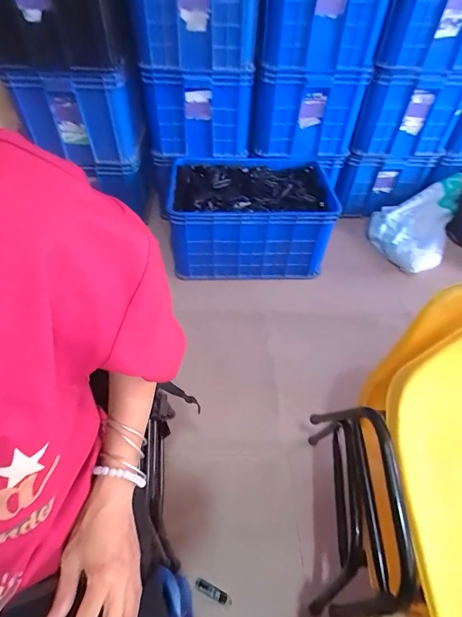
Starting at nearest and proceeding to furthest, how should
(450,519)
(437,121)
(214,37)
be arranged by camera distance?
(450,519) < (214,37) < (437,121)

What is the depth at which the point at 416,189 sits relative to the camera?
55.59 inches

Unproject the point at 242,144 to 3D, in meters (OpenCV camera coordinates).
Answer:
(0.043, -0.629, 1.266)

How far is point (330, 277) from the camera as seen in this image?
1468 millimetres

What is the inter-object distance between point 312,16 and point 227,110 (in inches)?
14.70

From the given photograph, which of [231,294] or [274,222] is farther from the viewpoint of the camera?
[231,294]

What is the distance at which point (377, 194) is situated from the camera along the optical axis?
57.19 inches

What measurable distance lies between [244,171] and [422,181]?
755mm

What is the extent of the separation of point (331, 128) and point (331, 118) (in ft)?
0.11

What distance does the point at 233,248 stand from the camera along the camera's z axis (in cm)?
118.3

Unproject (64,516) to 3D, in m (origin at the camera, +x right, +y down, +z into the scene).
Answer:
(-0.164, 0.205, 0.325)

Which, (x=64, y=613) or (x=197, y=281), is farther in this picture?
(x=197, y=281)

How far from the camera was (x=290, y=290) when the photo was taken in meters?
1.35

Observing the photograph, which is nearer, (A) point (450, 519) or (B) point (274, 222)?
(A) point (450, 519)

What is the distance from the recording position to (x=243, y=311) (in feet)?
4.06

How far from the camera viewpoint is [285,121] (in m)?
1.22

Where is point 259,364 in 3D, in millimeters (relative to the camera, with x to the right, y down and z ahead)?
(98, 191, 1119)

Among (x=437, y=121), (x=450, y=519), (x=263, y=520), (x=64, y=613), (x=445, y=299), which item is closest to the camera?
(x=64, y=613)

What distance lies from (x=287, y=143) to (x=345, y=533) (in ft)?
4.14

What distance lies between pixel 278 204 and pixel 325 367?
594 mm

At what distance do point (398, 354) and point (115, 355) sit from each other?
1.534 feet

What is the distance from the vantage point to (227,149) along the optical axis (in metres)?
1.28

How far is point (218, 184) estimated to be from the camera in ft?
3.96
